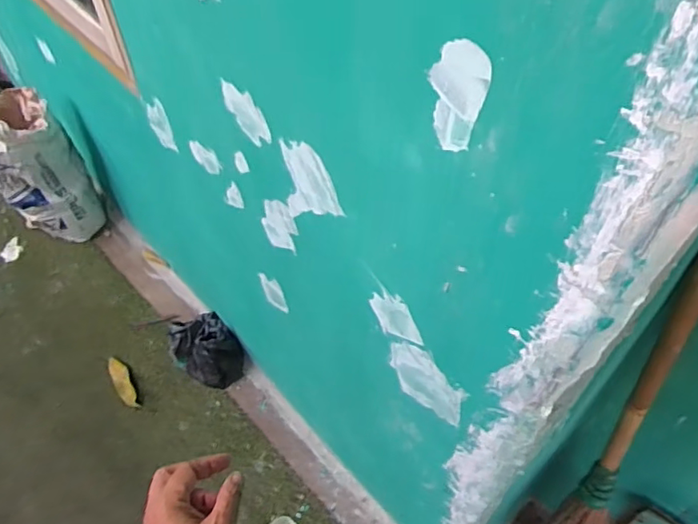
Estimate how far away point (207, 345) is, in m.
1.485
